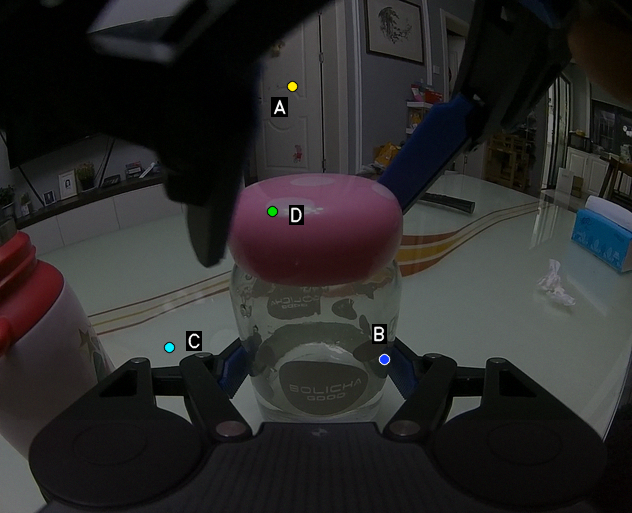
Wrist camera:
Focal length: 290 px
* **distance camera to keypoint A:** 232 centimeters
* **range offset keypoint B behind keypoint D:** 3 centimeters
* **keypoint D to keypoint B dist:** 7 centimeters
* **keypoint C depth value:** 22 centimeters
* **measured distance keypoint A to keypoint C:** 276 centimeters
